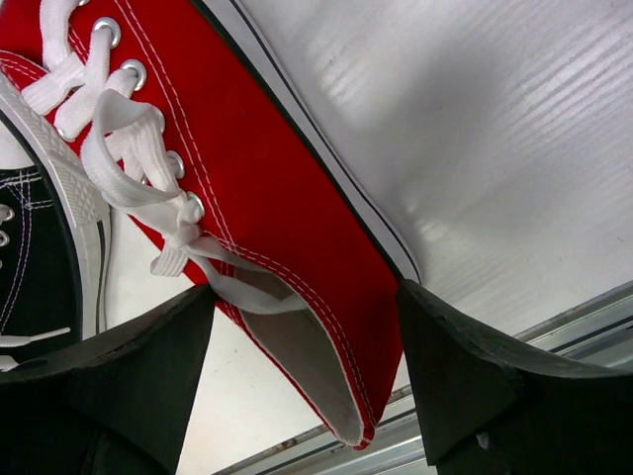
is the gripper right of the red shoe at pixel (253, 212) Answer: yes
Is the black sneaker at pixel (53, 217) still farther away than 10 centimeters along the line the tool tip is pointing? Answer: no
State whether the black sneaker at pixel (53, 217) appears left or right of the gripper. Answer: left
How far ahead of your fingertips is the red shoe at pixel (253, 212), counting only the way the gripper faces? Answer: approximately 0.4 inches
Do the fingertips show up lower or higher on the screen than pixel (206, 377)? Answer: higher
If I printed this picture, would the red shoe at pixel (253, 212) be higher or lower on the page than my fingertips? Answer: higher
